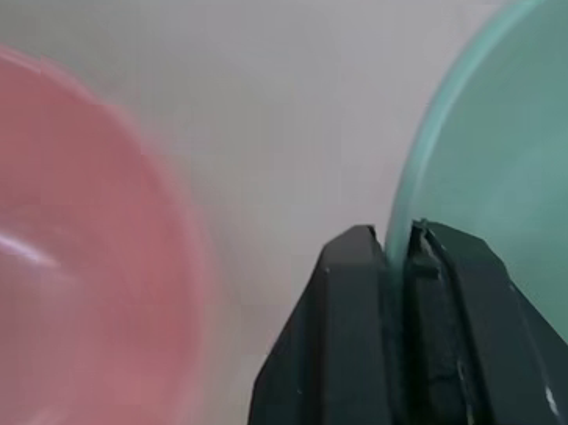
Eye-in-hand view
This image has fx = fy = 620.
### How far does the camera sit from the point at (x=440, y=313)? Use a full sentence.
From the look of it, the point at (x=440, y=313) is 2.8 inches from the camera.

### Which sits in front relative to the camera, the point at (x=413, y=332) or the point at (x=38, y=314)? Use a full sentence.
In the comparison between the point at (x=413, y=332) and the point at (x=38, y=314), the closer to the camera is the point at (x=413, y=332).

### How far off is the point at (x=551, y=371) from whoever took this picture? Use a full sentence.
From the viewpoint of this photo, the point at (x=551, y=371) is 2.5 inches away.

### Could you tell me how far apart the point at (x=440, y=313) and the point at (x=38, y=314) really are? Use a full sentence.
The 3D distance between the point at (x=440, y=313) and the point at (x=38, y=314) comes to 6.3 inches.

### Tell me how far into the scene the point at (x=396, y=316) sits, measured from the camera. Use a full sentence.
The range from the camera to the point at (x=396, y=316) is 3.0 inches.

